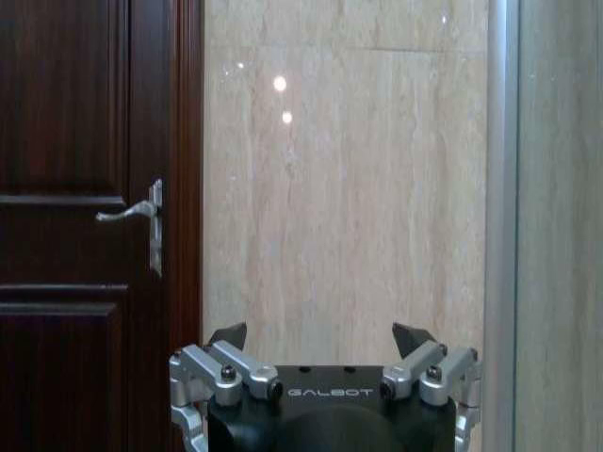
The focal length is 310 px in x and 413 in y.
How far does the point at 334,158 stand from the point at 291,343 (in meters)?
0.26

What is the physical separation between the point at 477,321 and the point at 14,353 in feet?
3.04

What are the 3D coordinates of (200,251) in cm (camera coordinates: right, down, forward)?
(-18.1, 2.9, 52.0)

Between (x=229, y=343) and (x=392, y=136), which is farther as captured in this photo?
(x=392, y=136)

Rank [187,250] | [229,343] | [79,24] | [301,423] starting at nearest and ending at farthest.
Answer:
[301,423]
[229,343]
[187,250]
[79,24]

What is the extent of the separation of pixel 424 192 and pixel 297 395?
1.600 ft

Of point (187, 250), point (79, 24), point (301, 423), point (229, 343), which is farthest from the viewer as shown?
point (79, 24)

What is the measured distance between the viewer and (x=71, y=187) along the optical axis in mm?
628

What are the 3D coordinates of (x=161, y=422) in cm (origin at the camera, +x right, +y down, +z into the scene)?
(-30.6, 30.7, 63.9)

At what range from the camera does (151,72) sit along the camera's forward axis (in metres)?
0.63

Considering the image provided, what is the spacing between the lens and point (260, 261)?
0.54 meters

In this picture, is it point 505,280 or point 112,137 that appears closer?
point 505,280

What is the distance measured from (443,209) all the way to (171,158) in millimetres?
487

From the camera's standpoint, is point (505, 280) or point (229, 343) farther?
point (505, 280)

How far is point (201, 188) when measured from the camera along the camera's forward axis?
0.52m

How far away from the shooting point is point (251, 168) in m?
0.54

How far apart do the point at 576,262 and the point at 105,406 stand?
953mm

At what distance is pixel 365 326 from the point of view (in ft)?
1.80

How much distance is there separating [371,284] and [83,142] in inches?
24.54

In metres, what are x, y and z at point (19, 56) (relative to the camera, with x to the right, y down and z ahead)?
(-0.592, -0.265, 0.626)

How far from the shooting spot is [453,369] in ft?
0.46

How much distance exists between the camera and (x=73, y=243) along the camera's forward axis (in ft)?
2.06

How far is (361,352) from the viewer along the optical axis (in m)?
0.55
